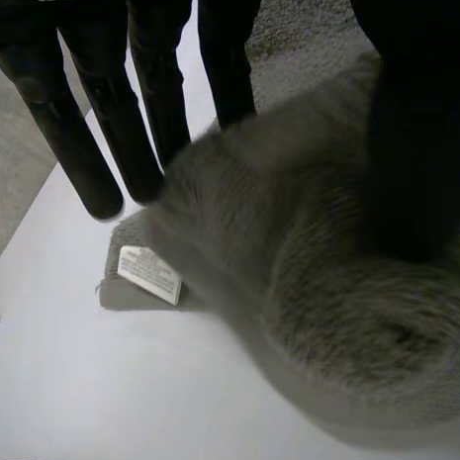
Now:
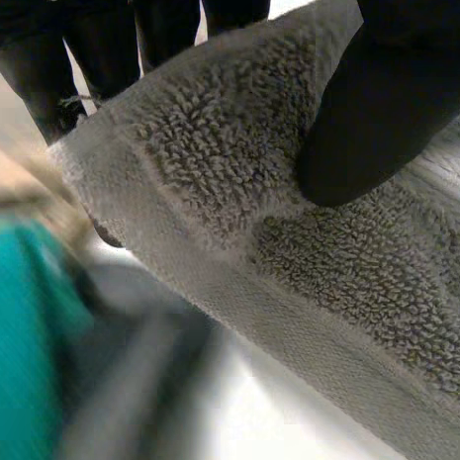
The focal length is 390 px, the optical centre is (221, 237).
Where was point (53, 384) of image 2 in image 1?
out of view
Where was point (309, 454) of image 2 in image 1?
out of view
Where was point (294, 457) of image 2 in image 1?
out of view
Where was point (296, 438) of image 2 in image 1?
out of view
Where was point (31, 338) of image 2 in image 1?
out of view
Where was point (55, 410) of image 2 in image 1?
out of view
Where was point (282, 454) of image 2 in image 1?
out of view
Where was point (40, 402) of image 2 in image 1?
out of view
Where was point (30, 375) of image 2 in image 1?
out of view
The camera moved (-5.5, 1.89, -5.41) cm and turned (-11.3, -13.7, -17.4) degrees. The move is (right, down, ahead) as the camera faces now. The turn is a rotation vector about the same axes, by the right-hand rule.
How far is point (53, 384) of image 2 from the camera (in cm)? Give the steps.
Match in image 1: out of view, so can't triangulate
Depth by eye ≈ 21.3 cm
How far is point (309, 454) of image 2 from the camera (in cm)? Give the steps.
Match in image 1: out of view, so can't triangulate
Depth by eye ≈ 18.4 cm
